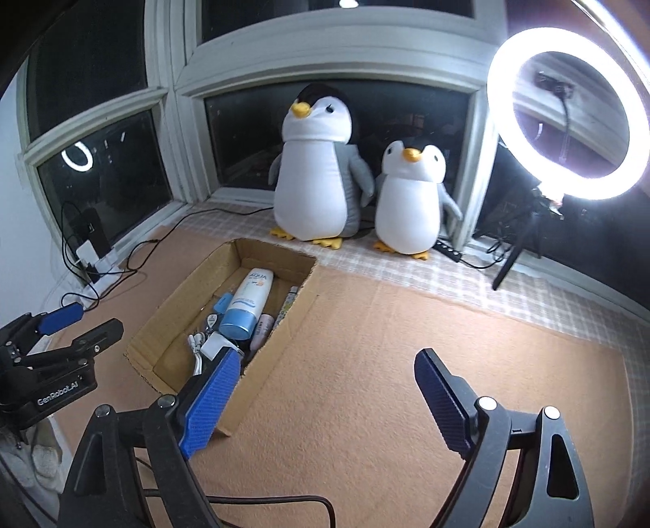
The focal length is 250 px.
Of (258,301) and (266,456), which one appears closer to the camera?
(266,456)

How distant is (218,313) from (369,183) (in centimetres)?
33.0

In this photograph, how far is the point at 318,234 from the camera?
46.7 cm

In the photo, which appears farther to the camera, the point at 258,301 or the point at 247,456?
the point at 258,301

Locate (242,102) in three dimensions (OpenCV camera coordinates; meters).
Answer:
(-0.205, -0.439, 0.470)

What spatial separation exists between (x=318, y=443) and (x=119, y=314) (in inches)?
16.70

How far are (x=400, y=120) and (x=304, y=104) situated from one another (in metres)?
0.19

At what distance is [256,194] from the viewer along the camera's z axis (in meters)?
0.63

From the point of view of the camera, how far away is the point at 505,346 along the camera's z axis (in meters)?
0.30

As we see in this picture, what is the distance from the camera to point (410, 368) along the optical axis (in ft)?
0.96

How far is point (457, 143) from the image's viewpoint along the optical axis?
376 mm

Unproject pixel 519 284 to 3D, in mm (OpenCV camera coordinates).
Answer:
(388, 5, 394)

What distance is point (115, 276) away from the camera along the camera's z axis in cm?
41.7

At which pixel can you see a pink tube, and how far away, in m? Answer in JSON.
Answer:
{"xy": [261, 327], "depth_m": 0.316}

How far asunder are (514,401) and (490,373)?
0.186 feet

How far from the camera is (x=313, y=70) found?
34.2 cm

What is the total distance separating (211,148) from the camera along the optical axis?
59.5cm

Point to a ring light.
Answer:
[566, 113]

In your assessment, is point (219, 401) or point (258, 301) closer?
point (219, 401)
